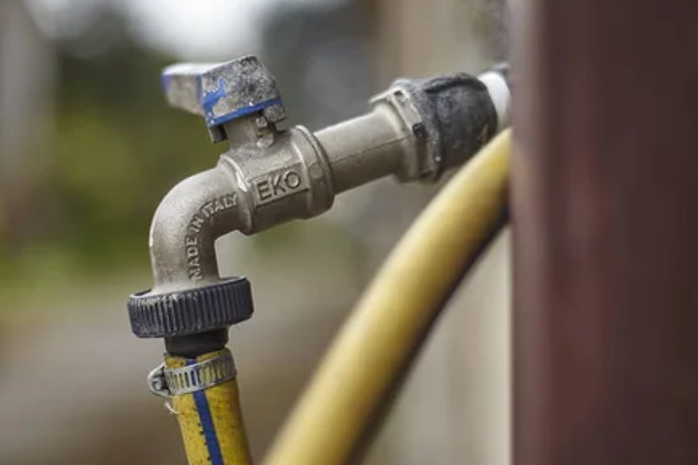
the hose clamp screw length: 2.6 cm
the metal pipe fitting depth (from camera): 45.7 cm
the hose clamp screw range from camera: 44.0 cm
